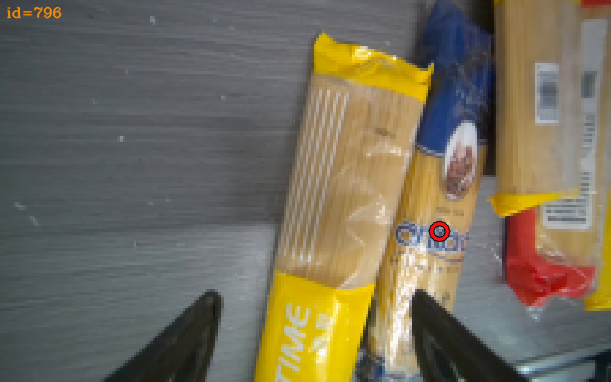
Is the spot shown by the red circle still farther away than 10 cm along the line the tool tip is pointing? no
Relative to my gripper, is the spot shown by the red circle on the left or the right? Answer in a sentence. In this image, the spot shown by the red circle sits on the gripper's right.
